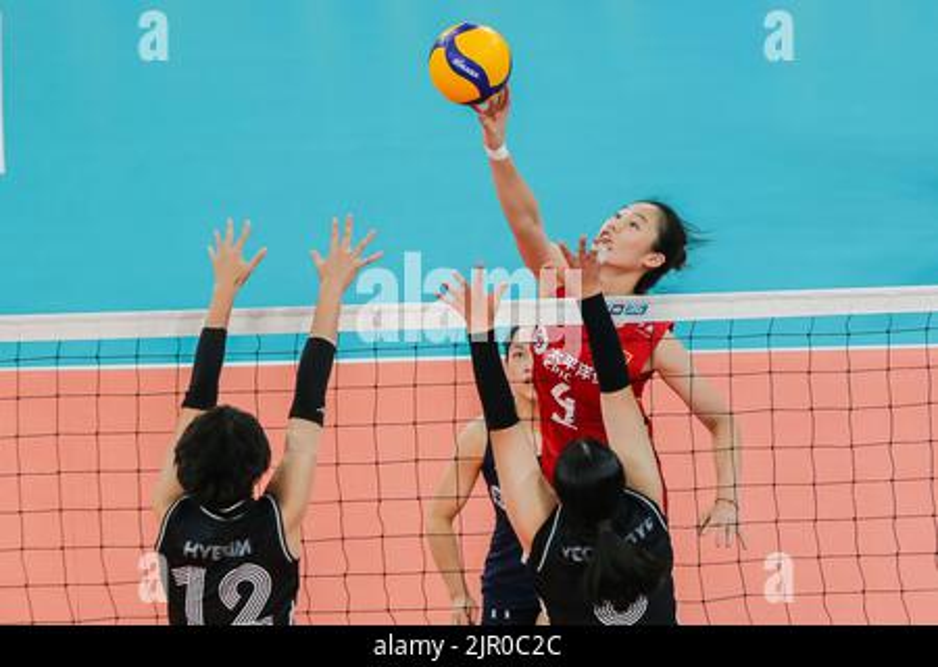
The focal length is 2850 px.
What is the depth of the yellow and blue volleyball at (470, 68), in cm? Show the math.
Edges: (427, 63), (512, 63)
Physical span ≈ 27.2 cm
Span in the image = 512 − 427 = 85 px
Distance = focal length × physical span / span in the image = 2850 × 27.2 / 85 = 912.0 cm
